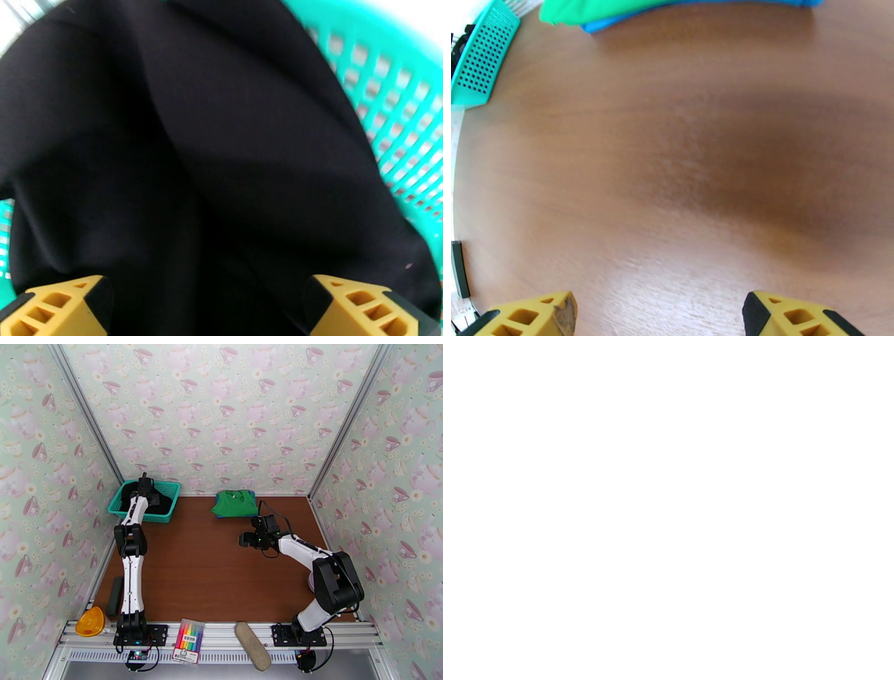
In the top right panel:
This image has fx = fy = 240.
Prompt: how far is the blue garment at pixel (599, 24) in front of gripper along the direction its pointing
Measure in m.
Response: About 0.188 m.

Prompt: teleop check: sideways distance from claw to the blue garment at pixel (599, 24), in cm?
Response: My estimate is 7.1 cm to the left.

